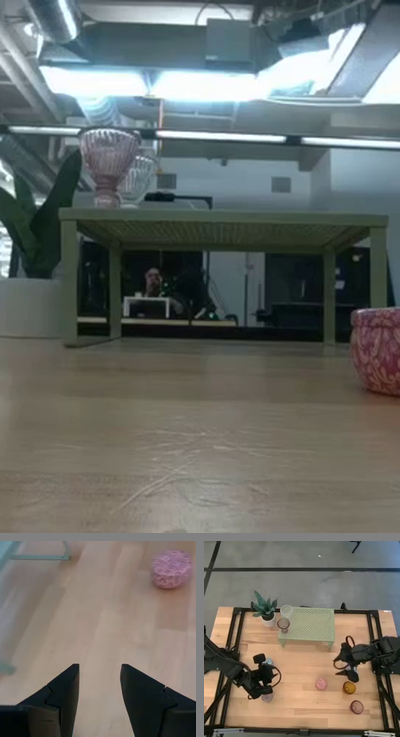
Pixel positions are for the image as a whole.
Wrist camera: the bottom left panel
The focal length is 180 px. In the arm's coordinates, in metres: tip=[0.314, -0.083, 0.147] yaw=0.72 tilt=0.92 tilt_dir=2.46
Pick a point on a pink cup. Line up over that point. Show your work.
Pink cup: pixel (171, 568)
Spot straight below the gripper: (115, 713)
Offset right in the image ≈ 0.114 m
Offset up in the image ≈ 0.210 m
Image right, in the arm's axes = (cos(yaw), sin(yaw)) = (cos(0.72), sin(0.72)) = (0.752, 0.659)
Image up, in the arm's axes = (-sin(yaw), cos(yaw)) = (-0.659, 0.752)
Move = offset right × image right + offset up × image up = 0.114 × (0.752, 0.659) + 0.210 × (-0.659, 0.752) = (-0.053, 0.233) m
Target = tip + move = (0.314, -0.083) + (-0.053, 0.233) = (0.261, 0.150) m
Length of the move = √((-0.053)² + 0.233²) = 0.239 m
Lined up already (within 0.02 m)? 0.239 ≥ 0.02, so no
